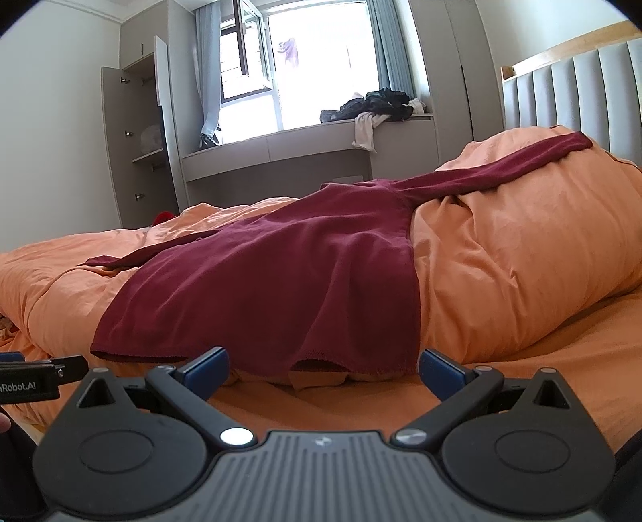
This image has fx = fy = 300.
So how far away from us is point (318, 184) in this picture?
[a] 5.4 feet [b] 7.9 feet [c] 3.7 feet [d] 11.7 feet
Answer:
b
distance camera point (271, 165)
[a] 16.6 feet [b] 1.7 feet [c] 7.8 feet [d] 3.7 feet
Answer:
c
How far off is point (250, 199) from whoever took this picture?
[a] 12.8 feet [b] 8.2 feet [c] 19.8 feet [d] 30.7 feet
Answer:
b
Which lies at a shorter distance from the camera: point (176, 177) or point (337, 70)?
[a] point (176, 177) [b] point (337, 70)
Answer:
a
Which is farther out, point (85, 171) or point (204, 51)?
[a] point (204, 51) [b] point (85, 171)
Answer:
a
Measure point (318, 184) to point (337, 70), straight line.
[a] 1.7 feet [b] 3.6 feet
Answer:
b
